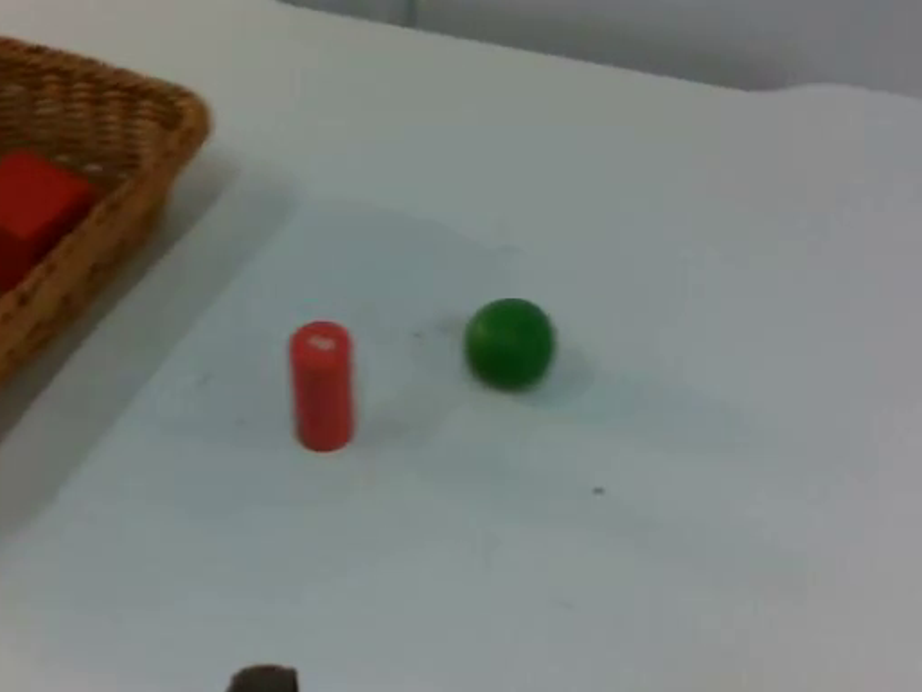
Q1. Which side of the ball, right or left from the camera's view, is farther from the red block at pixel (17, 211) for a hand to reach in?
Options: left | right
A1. right

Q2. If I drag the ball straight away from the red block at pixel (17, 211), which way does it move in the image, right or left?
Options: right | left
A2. right

